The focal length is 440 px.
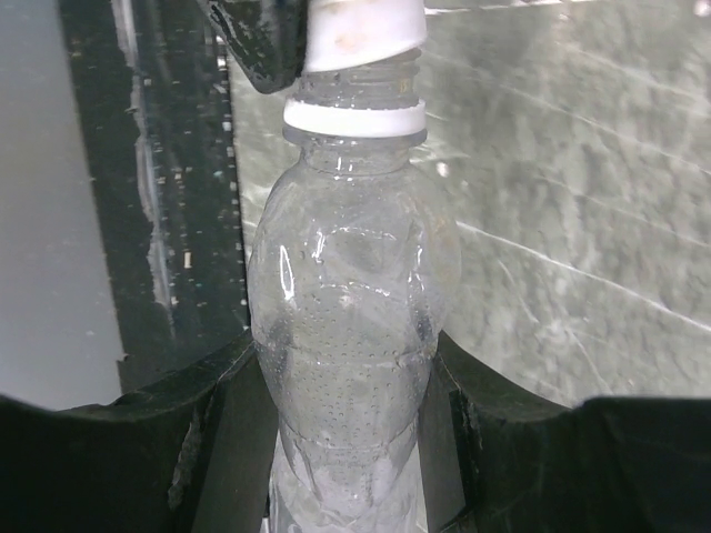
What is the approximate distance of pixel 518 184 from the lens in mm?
248

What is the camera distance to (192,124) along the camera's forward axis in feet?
0.939

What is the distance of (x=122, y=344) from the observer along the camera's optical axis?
13.76 inches

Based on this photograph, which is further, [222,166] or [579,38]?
[222,166]

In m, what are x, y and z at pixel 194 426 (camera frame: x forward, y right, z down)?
(0.069, -0.027, 0.026)

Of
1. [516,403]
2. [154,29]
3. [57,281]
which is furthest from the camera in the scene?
[57,281]

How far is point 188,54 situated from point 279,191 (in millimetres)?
229

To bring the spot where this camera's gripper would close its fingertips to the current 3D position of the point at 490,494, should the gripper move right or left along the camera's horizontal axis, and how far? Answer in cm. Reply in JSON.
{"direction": "right", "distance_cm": 2.3}

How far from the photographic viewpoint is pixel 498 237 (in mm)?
259

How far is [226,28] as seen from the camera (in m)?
0.079

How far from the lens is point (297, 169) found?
0.318ft

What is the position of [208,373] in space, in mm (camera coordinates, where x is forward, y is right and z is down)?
(89, -32, 22)

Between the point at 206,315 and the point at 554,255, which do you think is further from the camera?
the point at 206,315

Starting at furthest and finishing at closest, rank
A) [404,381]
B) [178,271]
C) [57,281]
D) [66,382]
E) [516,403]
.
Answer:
[66,382], [57,281], [178,271], [404,381], [516,403]

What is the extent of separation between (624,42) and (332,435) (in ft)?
0.775

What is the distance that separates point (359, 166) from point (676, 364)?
25.8cm

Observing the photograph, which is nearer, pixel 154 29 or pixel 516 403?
pixel 516 403

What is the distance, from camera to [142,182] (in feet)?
0.989

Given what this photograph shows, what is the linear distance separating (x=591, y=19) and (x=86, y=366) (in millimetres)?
436

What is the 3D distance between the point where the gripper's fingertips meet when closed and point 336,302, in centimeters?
5.8

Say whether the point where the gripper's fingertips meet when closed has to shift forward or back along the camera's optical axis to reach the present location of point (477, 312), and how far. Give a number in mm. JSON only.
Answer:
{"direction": "forward", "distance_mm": 125}

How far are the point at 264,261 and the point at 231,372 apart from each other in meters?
0.025

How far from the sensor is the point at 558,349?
26.7cm

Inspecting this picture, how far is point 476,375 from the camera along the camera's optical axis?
89 mm

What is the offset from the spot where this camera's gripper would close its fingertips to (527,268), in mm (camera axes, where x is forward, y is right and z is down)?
(110, 102, -16)

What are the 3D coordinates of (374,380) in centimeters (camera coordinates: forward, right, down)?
(9.6, 0.2, 2.6)
